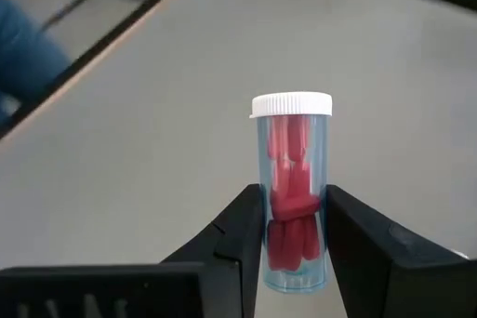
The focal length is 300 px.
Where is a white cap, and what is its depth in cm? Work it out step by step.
Location: (292, 104)
Opposite edges: (251, 105), (331, 102)
Apparent size = √((331 - 251)² + (105 - 102)²) = 80 px
Physical size ≈ 2.5 cm
Distance = focal length × physical size / apparent size = 300 × 2.5 / 80 = 9.4 cm
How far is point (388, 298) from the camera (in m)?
0.063
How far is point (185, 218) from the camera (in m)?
0.258
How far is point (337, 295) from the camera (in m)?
0.219
